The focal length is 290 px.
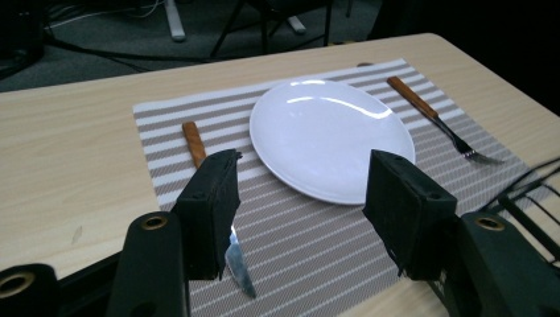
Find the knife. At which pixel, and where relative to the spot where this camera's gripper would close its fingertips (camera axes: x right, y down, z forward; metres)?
(197, 140), offset (-0.101, -0.026, 0.205)

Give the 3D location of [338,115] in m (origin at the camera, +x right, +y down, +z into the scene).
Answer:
(0.080, -0.057, 0.382)

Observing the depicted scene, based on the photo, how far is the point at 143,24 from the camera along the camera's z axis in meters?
1.64

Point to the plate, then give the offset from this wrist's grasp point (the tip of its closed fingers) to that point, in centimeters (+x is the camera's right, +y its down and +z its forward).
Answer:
[330,136], offset (5.4, -3.3, 24.4)

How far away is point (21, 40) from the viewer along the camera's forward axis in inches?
50.92

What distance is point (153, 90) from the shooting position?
37.5 cm

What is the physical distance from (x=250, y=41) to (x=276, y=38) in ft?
0.56

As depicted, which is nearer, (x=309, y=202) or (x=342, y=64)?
(x=309, y=202)

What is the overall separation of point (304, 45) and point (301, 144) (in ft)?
4.86

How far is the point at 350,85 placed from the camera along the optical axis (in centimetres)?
44.2

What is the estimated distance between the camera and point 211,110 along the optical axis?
36.5 cm

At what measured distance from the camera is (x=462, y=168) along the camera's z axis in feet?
1.18

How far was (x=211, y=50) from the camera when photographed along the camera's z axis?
61.32 inches

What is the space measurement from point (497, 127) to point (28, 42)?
1.80 metres

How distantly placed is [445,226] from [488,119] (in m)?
0.46

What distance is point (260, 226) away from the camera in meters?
0.27

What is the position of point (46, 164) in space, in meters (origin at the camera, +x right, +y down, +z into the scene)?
(-0.232, 0.007, 0.284)

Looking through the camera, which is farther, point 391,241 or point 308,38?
point 308,38

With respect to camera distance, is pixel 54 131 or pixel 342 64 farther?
pixel 342 64
